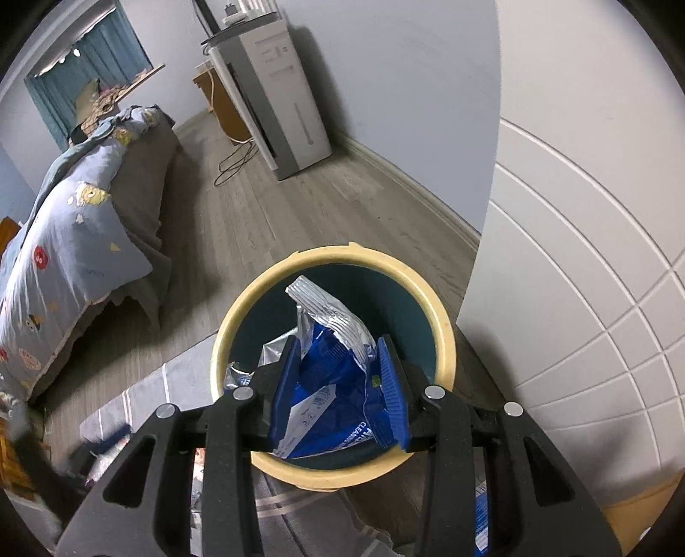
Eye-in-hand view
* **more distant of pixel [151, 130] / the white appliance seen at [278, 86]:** Pixel [151, 130]
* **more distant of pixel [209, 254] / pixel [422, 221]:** Pixel [209, 254]
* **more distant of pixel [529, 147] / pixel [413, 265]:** Pixel [413, 265]
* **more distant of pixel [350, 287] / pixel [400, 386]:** Pixel [350, 287]
